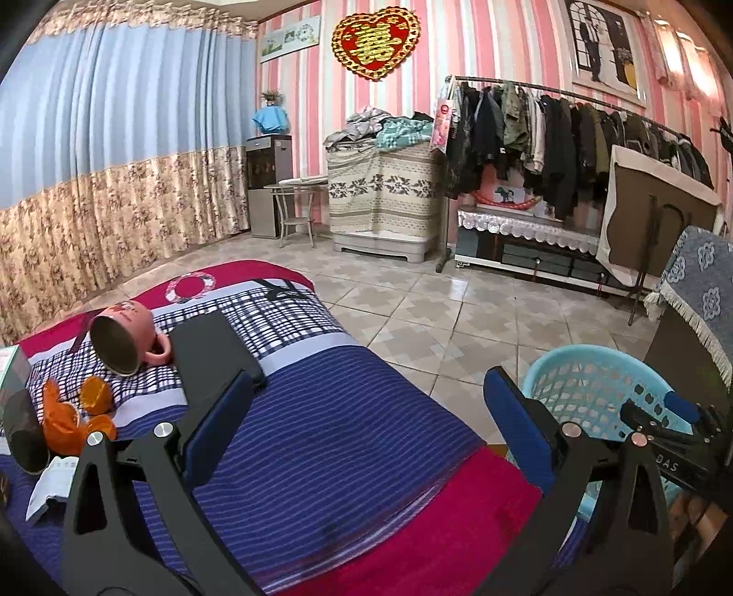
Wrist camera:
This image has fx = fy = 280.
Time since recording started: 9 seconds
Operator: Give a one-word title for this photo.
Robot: Bedroom
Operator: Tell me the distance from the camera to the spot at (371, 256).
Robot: About 2.1 meters.
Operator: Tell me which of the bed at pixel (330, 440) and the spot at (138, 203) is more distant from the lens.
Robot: The spot at (138, 203).
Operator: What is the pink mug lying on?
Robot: The bed
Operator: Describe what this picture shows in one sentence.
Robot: Two dark grippers reach over a bed with a mug and other small things on it, in a tiled room with pink striped walls, long curtains and a rack of clothes.
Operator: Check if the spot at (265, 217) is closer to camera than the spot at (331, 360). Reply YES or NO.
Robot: NO.
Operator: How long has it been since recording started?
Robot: 9 seconds
